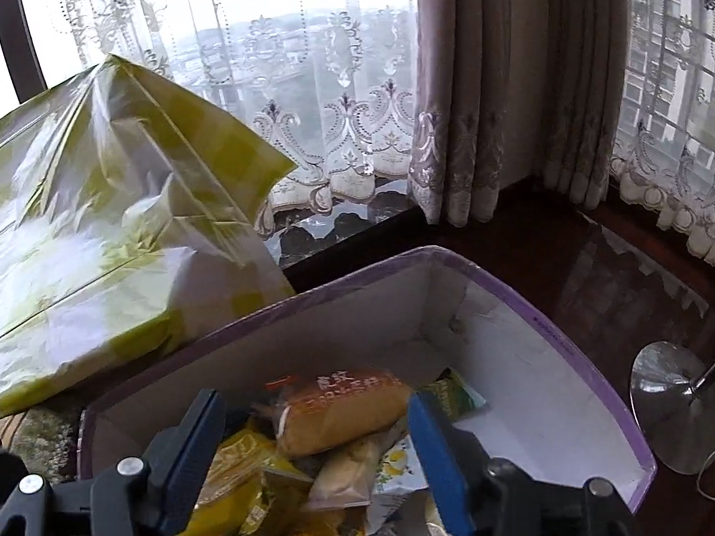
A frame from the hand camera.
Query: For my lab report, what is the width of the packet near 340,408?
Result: The packet near 340,408: about 5.2 cm.
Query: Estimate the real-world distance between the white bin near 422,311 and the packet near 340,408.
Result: Somewhere around 12.5 cm.
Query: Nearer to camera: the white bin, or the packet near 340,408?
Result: The nearer one is the packet.
